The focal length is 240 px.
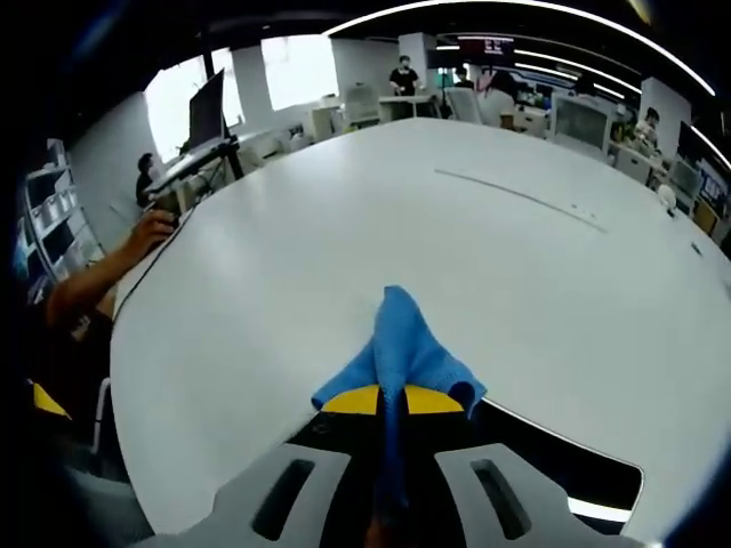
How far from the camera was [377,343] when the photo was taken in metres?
0.120

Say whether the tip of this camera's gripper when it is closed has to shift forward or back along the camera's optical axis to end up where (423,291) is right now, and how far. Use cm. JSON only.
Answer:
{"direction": "forward", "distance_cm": 5.8}

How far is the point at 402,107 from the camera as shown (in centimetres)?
302.1

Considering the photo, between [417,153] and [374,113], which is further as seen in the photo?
[374,113]

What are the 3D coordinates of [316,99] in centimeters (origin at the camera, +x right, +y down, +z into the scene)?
(-126.5, -368.6, 382.6)

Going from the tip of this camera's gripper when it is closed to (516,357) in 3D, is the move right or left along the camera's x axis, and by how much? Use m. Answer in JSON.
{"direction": "right", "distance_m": 0.080}

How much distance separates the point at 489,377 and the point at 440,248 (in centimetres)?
12.8

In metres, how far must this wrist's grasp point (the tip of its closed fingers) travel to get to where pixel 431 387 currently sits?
0.026

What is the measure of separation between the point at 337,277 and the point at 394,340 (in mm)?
104

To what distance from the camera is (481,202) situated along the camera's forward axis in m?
0.279

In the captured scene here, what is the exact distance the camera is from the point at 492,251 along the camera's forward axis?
210 millimetres

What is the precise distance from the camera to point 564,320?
14.6 centimetres

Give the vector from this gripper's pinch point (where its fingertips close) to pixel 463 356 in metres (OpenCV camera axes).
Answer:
(0.043, -0.006, 0.015)

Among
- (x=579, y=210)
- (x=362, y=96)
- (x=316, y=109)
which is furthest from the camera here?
(x=316, y=109)

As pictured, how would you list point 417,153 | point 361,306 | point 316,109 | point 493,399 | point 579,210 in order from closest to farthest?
point 493,399
point 361,306
point 579,210
point 417,153
point 316,109

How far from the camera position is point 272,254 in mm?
245

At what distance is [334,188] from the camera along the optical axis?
0.351 meters

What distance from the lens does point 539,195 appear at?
28.9 centimetres

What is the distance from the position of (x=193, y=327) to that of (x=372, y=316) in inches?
6.97

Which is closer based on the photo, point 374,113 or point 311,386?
point 311,386

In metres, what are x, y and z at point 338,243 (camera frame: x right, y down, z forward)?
(-0.041, -0.037, 0.242)

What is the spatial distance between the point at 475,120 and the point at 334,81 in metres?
4.175

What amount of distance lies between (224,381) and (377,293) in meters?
0.139

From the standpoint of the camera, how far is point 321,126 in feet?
11.527

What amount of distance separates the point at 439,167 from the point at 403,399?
38.8cm

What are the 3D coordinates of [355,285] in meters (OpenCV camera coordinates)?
(-0.019, 0.005, 0.197)

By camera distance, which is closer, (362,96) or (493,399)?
(493,399)
